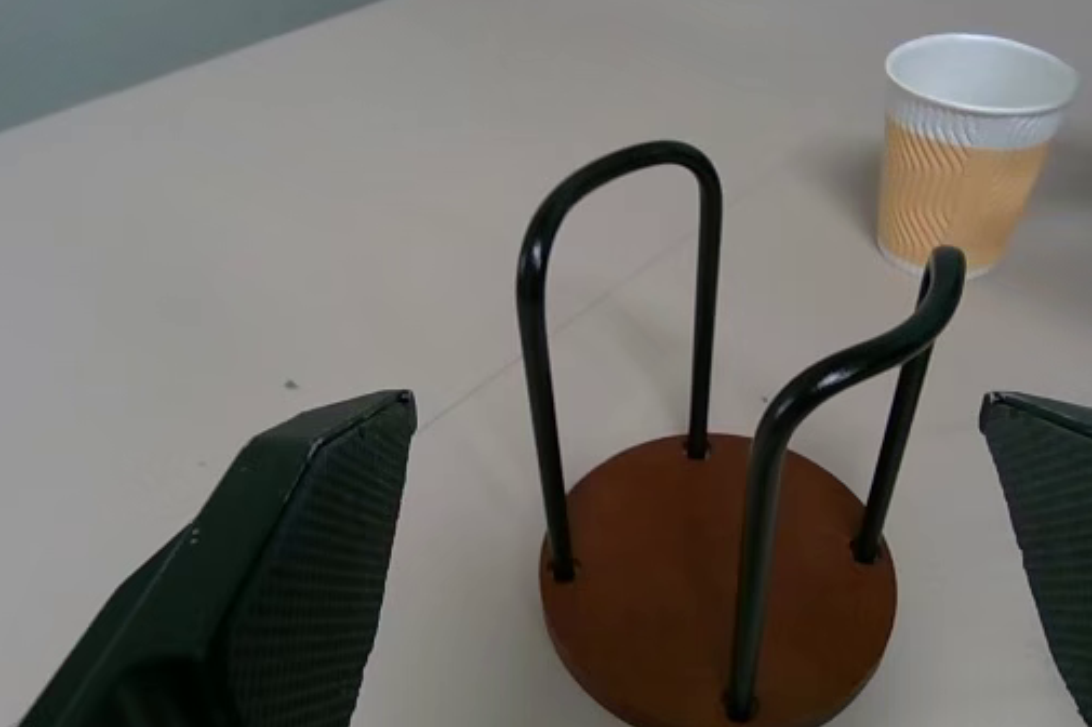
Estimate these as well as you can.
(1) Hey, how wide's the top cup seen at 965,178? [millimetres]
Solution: 59
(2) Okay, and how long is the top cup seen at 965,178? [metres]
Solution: 0.093
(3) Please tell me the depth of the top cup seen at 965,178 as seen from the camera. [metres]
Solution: 0.331
